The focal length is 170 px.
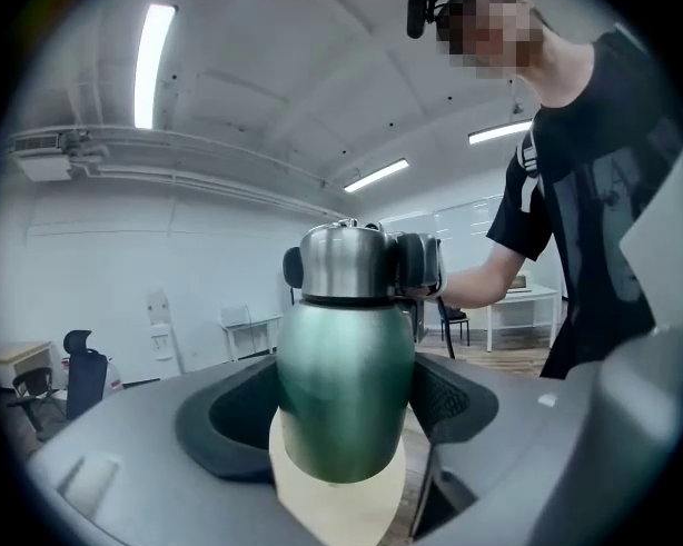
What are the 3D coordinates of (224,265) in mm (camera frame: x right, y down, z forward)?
(-1851, -124, 2352)

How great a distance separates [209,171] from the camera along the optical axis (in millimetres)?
2128

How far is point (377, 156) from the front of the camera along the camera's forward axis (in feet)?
9.99

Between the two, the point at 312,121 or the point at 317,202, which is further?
the point at 317,202

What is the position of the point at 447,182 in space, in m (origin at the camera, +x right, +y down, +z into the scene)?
(2.257, -1.935, 2.967)

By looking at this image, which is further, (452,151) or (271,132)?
(452,151)

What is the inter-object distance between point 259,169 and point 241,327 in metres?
2.84

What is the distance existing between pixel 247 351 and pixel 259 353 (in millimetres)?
216

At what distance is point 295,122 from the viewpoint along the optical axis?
212.0cm

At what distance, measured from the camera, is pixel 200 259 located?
2.09m

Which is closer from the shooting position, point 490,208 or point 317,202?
point 490,208

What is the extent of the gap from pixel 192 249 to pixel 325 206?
2.98 metres

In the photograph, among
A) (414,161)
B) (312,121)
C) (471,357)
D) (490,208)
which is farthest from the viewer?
(414,161)

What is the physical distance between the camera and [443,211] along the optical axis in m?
3.09

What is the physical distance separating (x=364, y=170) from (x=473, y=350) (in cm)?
410.9

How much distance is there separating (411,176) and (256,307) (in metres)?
4.25

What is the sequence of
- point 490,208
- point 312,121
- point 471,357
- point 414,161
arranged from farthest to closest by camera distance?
point 414,161
point 490,208
point 312,121
point 471,357

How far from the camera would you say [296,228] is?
3.49 meters

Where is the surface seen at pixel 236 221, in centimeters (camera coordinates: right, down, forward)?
(-179.9, -87.6, 255.4)

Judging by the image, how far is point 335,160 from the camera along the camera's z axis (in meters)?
3.18

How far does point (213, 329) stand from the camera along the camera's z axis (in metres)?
2.09

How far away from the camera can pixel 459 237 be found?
294.0 cm

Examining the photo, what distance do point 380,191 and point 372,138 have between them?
1.45m
